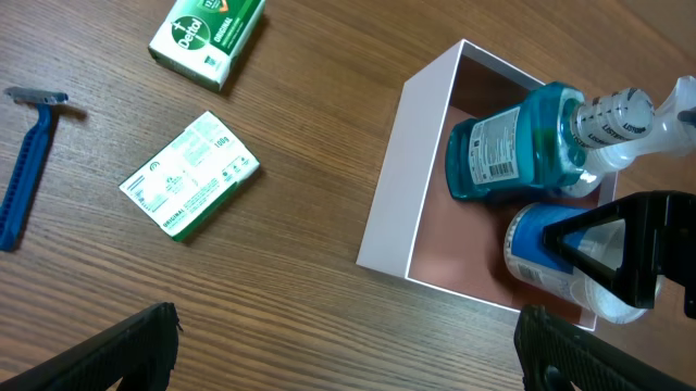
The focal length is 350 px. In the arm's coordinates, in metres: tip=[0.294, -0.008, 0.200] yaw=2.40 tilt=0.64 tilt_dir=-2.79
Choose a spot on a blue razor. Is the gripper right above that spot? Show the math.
Blue razor: at (15, 206)
Where the gripper would land: (262, 260)
Error right in the picture: about -0.167 m
Error up in the picture: about 0.038 m
Picture right, in the arm's axes = (cos(yaw), sin(yaw)) = (cos(2.40), sin(2.40)) = (-0.737, 0.675)
Picture up, in the arm's axes = (-sin(yaw), cos(yaw)) = (-0.675, -0.737)
Move = error right * picture right + error up * picture up = -0.167 * (-0.737, 0.675) + 0.038 * (-0.675, -0.737) = (0.097, -0.141) m
New position = tip + move = (0.294, -0.008) + (0.097, -0.141) = (0.391, -0.149) m
Length of the move = sqrt(0.097^2 + (-0.141)^2) = 0.171 m
Lined up (within 0.02 m)? 0.171 >= 0.02, so no
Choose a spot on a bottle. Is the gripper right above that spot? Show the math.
Bottle: at (518, 148)
Where the gripper would land: (262, 260)
Error right in the picture: about 0.179 m
Error up in the picture: about 0.091 m
Picture right, in the arm's axes = (cos(yaw), sin(yaw)) = (cos(2.40), sin(2.40)) = (-0.737, 0.675)
Picture up, in the arm's axes = (-sin(yaw), cos(yaw)) = (-0.675, -0.737)
Move = error right * picture right + error up * picture up = 0.179 * (-0.737, 0.675) + 0.091 * (-0.675, -0.737) = (-0.193, 0.054) m
New position = tip + move = (0.294, -0.008) + (-0.193, 0.054) = (0.101, 0.046) m
Length of the move = sqrt((-0.193)^2 + 0.054^2) = 0.200 m
Lined up (within 0.02 m)? 0.200 >= 0.02, so no
